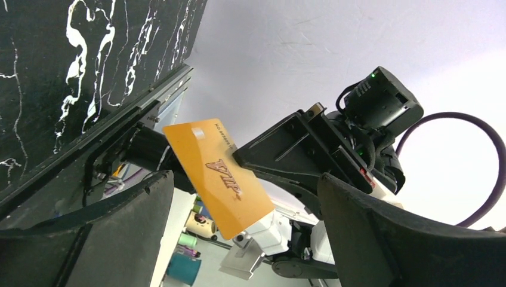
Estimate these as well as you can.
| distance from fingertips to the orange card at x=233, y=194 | 2.9 centimeters |
